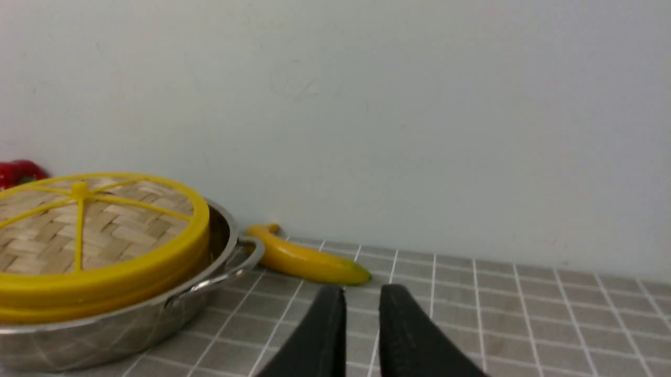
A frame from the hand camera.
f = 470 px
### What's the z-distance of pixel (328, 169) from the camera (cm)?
59.6 cm.

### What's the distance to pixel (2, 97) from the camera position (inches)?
24.3 in.

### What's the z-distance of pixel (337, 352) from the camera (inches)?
3.6 in.

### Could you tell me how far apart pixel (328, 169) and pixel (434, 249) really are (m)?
0.173 m.

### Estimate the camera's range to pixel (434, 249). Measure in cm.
61.8 cm.

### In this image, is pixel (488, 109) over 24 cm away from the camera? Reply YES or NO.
YES.

